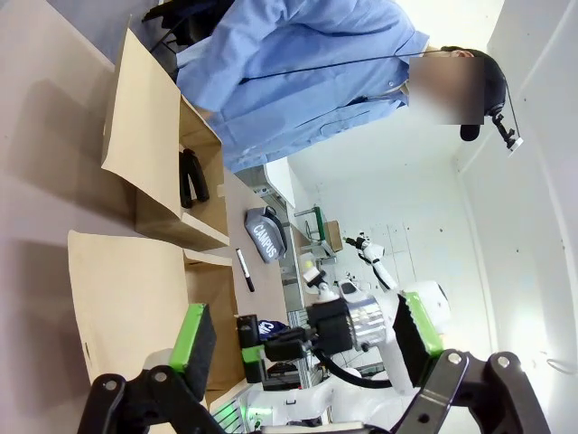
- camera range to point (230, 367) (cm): 57.2
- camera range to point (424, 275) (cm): 331.8
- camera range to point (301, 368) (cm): 195.8
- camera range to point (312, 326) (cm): 50.2
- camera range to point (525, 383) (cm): 7.5
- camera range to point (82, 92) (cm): 38.8
